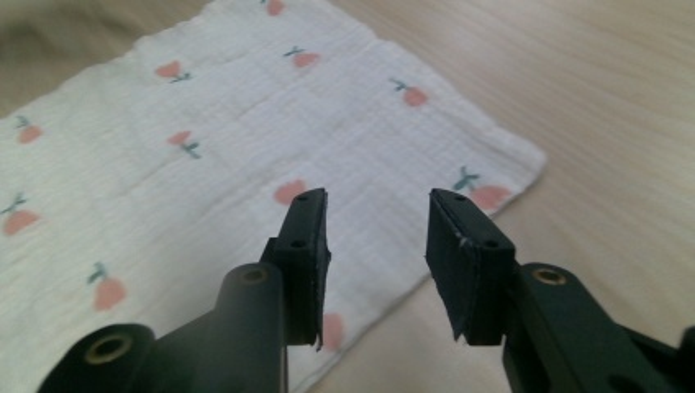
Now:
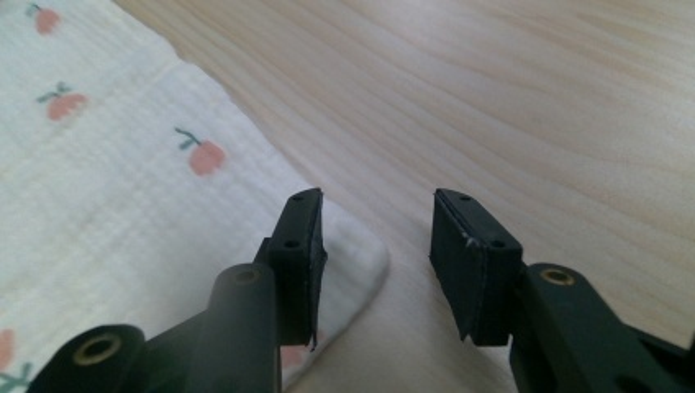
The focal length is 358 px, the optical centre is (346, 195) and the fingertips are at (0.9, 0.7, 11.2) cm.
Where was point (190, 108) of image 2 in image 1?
[397, 68]
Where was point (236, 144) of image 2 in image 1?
[435, 90]
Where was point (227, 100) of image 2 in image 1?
[423, 65]
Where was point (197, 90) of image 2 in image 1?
[400, 58]
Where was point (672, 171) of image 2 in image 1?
out of view
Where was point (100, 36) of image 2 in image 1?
[317, 20]
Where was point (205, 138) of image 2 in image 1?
[413, 85]
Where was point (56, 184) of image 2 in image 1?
[309, 105]
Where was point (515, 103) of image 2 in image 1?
[623, 84]
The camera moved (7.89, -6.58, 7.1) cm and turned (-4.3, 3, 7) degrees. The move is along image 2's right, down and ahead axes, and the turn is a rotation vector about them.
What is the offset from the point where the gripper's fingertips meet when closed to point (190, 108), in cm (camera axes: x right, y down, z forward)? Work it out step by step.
Match in image 1: (397, 68)
Lens distortion: small
Without the rotation = (397, 68) rotated by (4.3, -3, -7) degrees = (361, 33)
Shift in x = 361 - 190 = 171 px
Pixels from centre = 361 - 346 = 15 px
Depth = (focal length * move right - pixels from centre * move ahead) / shift = (358 * 7.89 - 15 * 7.1) / 171 = (2824.62 - 106.5) / 171 = 2718.12 / 171 = 15.9 cm
Right of the camera = (x - centre x) * depth / focal length = (190 - 346) * 15.9 / 358 = -6.9 cm
Down from the camera = (y - centre y) * depth / focal length = (108 - 195) * 15.9 / 358 = -3.9 cm
From the fingertips = (right, down, depth) - fingertips = (-6.9, -3.9, 15.9) - (0.9, 0.7, 11.2) = (-7.8, -4.6, 4.7) cm
If I closed now, would that point be between the fingertips? no
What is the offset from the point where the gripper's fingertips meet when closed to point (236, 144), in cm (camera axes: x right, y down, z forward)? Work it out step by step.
Match in image 1: (435, 90)
Lens distortion: small
Without the rotation = (435, 90) rotated by (4.3, -3, -7) degrees = (402, 52)
Shift in x = 402 - 236 = 166 px
Pixels from centre = 402 - 346 = 56 px
Depth = (focal length * move right - pixels from centre * move ahead) / shift = (358 * 7.89 - 56 * 7.1) / 166 = (2824.62 - 397.6) / 166 = 2427.02 / 166 = 14.6 cm
Right of the camera = (x - centre x) * depth / focal length = (236 - 346) * 14.6 / 358 = -4.5 cm
Down from the camera = (y - centre y) * depth / focal length = (144 - 195) * 14.6 / 358 = -2.1 cm
From the fingertips = (right, down, depth) - fingertips = (-4.5, -2.1, 14.6) - (0.9, 0.7, 11.2) = (-5.4, -2.8, 3.4) cm
If I closed now, would that point be between the fingertips? no
